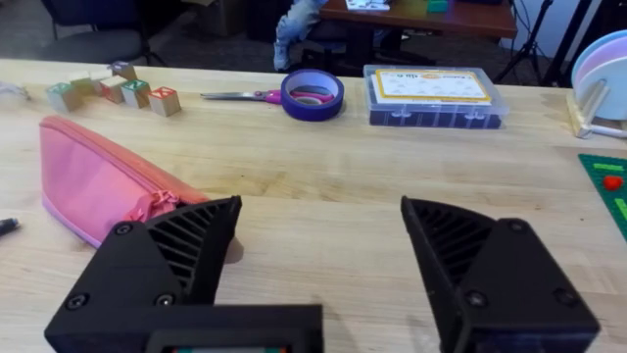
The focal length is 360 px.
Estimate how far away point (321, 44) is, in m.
2.275
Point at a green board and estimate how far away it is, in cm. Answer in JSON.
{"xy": [602, 166], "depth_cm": 45.4}
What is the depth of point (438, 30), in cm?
125.9
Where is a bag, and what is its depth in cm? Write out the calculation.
Location: (108, 187)
Edges: (80, 237), (130, 151)
Span in the image = √((130 − 80)² + (237 − 151)²) = 99 px
True span ≈ 9.2 cm
Distance from the camera = focal length × true span / span in the image = 360 × 9.2 / 99 = 33.5 cm
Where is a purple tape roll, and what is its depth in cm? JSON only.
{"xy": [306, 112], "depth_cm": 51.6}
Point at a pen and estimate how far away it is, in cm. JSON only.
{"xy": [10, 224], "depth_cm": 36.1}
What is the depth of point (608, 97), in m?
0.503
